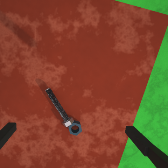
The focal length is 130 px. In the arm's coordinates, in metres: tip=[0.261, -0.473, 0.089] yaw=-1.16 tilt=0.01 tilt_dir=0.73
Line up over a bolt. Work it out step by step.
Bolt: pixel (60, 109)
Going straight down, the gripper lands at: (70, 105)
Gap right in the picture ≈ -0.015 m
Gap up in the picture ≈ -0.003 m
Picture right, in the arm's axes = (cos(yaw), sin(yaw)) = (cos(-1.16), sin(-1.16)) = (0.399, -0.917)
Picture up, in the arm's axes = (-sin(yaw), cos(yaw)) = (0.917, 0.399)
Move = gap right · picture right + gap up · picture up = -0.015 · (0.399, -0.917) + (-0.003) · (0.917, 0.399) = (-0.009, 0.013) m
Target = tip + move = (0.261, -0.473) + (-0.009, 0.013) = (0.252, -0.460) m
Length of the move = √((-0.009)² + 0.013²) = 0.016 m
Lined up already (within 0.02 m)? 0.016 < 0.02, so yes
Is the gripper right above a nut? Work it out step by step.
Nut: pixel (76, 130)
Going straight down, the gripper lands at: (70, 105)
Gap right in the picture ≈ 0.012 m
Gap up in the picture ≈ -0.041 m
Picture right, in the arm's axes = (cos(yaw), sin(yaw)) = (cos(-1.16), sin(-1.16)) = (0.399, -0.917)
Picture up, in the arm's axes = (-sin(yaw), cos(yaw)) = (0.917, 0.399)
Move = gap right · picture right + gap up · picture up = 0.012 · (0.399, -0.917) + (-0.041) · (0.917, 0.399) = (-0.033, -0.027) m
Target = tip + move = (0.261, -0.473) + (-0.033, -0.027) = (0.228, -0.500) m
Length of the move = √((-0.033)² + (-0.027)²) = 0.043 m
Lined up (within 0.02 m)? 0.043 ≥ 0.02, so no
